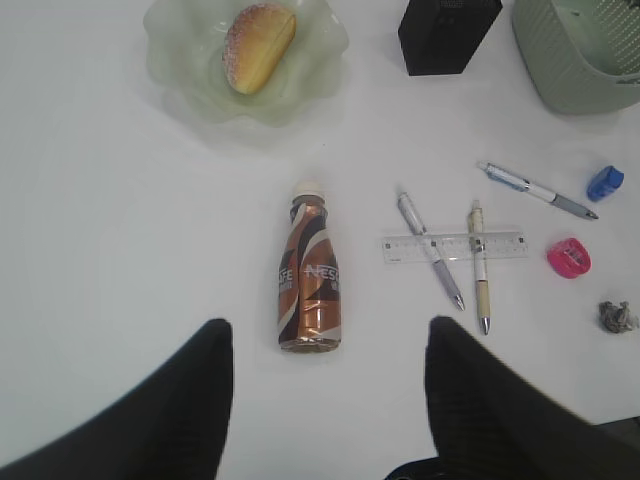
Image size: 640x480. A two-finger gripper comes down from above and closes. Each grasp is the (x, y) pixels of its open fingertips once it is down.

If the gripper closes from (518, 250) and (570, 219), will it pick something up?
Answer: No

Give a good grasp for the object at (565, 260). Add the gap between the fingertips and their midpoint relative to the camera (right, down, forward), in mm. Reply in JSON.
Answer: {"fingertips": [[551, 236], [583, 285]], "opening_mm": 61, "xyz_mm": [268, 39, 539]}

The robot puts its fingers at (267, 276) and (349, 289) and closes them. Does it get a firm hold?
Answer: Yes

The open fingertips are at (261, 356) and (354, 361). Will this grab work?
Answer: No

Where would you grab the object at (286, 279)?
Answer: [[268, 260], [345, 263]]

